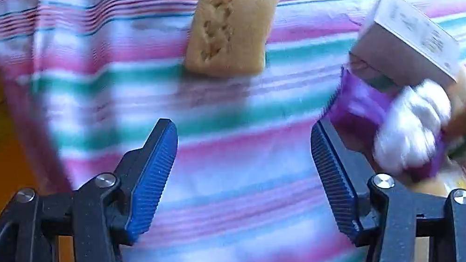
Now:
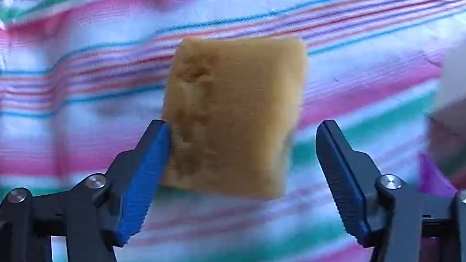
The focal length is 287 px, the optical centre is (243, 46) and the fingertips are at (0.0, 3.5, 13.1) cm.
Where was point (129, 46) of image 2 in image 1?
out of view
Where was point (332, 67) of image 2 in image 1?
[283, 14]
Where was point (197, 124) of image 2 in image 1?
[219, 29]
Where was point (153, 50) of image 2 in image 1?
out of view
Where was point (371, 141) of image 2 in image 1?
[310, 60]
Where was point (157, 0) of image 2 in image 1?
out of view
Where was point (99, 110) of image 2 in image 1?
[135, 25]
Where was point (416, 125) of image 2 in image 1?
[342, 56]
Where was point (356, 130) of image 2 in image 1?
[299, 50]
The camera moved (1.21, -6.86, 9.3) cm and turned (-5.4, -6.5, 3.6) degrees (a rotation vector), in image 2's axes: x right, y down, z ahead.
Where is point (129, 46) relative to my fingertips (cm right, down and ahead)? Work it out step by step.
Match in image 1: out of view, so can't triangulate
Depth by eye ≈ 15.5 cm
Right of the camera ≈ -6.5 cm
Down from the camera ≈ 0.0 cm
From the fingertips = (right, down, depth) − fingertips = (-6.5, 0.0, 15.5) − (0.0, 3.5, 13.1) = (-6.5, -3.5, 2.4) cm
Between the fingers? no
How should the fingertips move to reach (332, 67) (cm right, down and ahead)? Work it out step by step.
Match in image 1: (283, 14)
Lens distortion: small
With the camera's turn undone = (283, 14) rotated by (5.4, 6.5, -3.6) degrees = (315, -18)
Disparity in y = -18 − 67 = -85 px
Pixels from centre = -18 − 46 = -64 px
Depth = (focal length × move down − pixels from centre × move ahead) / disparity = (287 × (-6.86) − (-64) × 9.3) / (-85) = (-1968.82 − (-595.2)) / (-85) = -1373.62 / (-85) = 16.2 cm
Right of the camera ≈ 5.2 cm
Down from the camera ≈ 1.2 cm
From the fingertips = (right, down, depth) − fingertips = (5.2, 1.2, 16.2) − (0.0, 3.5, 13.1) = (5.2, -2.3, 3.1) cm
Between the fingers? no
